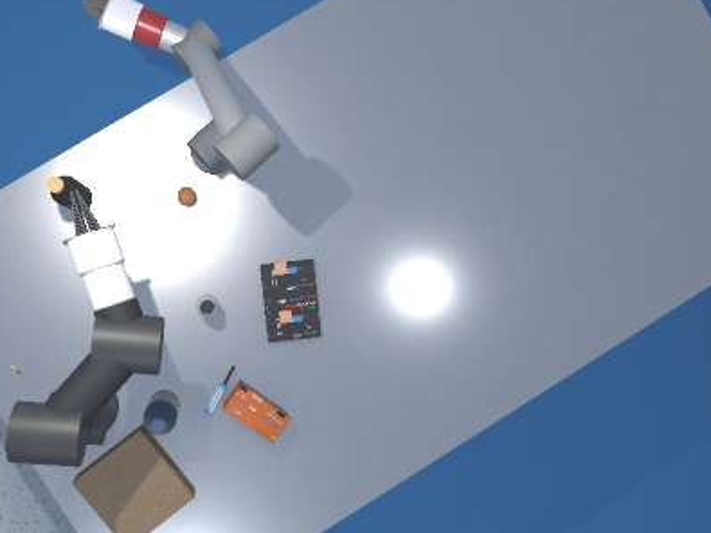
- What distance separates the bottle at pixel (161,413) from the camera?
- 4.2 feet
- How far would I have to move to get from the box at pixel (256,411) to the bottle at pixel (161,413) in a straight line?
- 0.7 feet
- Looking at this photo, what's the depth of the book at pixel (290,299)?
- 4.9 feet
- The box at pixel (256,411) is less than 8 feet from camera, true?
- yes
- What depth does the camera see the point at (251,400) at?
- 4.6 feet
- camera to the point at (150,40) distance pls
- 4.4 feet
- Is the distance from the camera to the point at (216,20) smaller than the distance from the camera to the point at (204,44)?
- no
